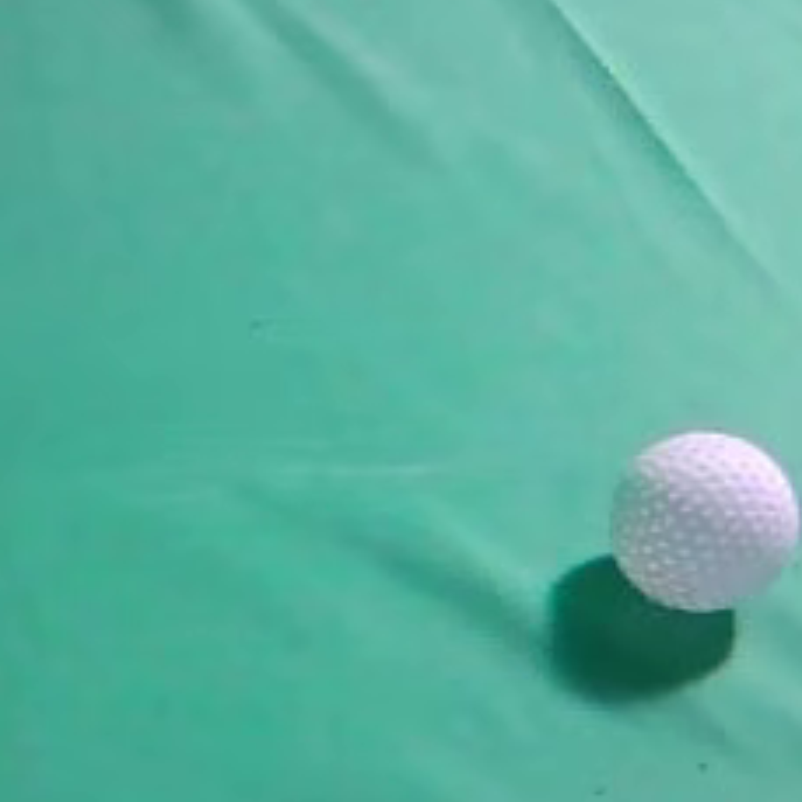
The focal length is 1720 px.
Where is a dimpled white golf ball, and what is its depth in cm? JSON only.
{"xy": [705, 530], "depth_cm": 36.7}
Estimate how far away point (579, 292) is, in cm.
48.2
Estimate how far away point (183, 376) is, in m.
0.438
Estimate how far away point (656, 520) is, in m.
0.372
